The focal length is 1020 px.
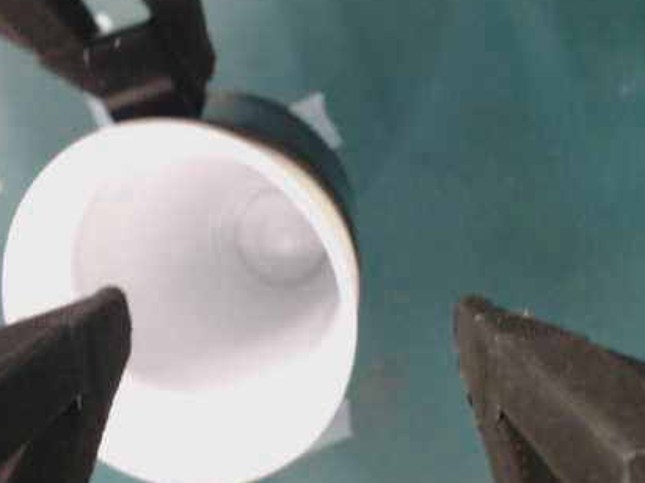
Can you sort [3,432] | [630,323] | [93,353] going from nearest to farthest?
[3,432] < [93,353] < [630,323]

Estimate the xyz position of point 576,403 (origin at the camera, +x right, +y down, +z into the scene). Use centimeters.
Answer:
(2.5, 1.6, 10.2)

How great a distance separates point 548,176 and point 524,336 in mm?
196

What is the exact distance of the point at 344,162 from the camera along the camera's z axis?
1.073 ft

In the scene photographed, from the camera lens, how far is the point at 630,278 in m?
0.311

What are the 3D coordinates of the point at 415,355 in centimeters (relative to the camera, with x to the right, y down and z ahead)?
(2.9, 3.6, 32.2)

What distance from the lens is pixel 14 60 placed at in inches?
13.57

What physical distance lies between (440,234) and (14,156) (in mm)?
145

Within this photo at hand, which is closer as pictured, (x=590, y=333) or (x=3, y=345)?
(x=3, y=345)

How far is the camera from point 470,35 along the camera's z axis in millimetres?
320

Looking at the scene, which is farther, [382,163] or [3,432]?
[382,163]

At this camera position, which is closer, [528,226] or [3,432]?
[3,432]

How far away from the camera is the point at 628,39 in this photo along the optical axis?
12.27 inches

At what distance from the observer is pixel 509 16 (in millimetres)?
318

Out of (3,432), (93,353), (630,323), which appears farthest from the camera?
(630,323)

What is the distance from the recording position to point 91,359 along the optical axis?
0.461 feet

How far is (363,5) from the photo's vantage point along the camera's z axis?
1.066ft

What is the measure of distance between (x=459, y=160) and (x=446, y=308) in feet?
0.151

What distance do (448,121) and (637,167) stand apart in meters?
0.059

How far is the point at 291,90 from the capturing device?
0.329 metres

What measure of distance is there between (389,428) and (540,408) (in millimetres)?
213

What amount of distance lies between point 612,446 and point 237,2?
0.866 ft

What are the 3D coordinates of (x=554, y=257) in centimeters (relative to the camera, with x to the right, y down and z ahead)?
(7.1, 0.5, 31.5)
